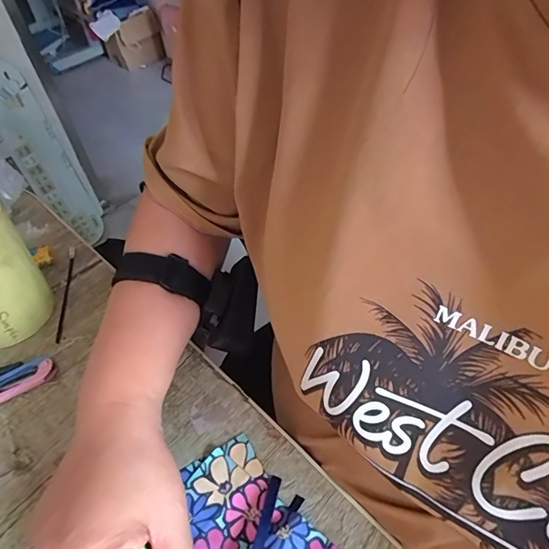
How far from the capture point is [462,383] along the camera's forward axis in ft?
0.584

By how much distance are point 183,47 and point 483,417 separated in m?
0.236

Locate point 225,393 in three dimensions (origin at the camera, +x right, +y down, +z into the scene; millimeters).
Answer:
(-36, 89, 321)

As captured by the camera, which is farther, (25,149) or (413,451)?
(25,149)

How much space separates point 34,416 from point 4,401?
1.14 inches

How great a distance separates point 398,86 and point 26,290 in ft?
1.051

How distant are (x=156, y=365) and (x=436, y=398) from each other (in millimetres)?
165

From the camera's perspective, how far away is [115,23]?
2.339m

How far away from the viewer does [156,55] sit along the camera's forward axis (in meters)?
2.527

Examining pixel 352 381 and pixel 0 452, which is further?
pixel 0 452

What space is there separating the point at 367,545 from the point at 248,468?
0.276 feet

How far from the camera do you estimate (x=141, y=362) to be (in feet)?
0.862

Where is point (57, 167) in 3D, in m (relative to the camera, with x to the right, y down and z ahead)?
(-0.667, -0.328, 1.328)

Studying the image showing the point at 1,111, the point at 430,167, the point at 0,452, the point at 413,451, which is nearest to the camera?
the point at 430,167

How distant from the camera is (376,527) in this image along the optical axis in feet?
0.844

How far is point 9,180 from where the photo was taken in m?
0.441

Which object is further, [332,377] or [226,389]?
[226,389]

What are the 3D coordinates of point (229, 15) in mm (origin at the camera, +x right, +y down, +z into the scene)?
(-21, -123, 204)

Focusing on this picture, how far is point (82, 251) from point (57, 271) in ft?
0.100

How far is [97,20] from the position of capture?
90.77 inches

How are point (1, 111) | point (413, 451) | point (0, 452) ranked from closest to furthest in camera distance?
point (413, 451) < point (0, 452) < point (1, 111)

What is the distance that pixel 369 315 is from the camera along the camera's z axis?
0.187 metres

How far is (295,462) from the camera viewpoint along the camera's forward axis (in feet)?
0.935
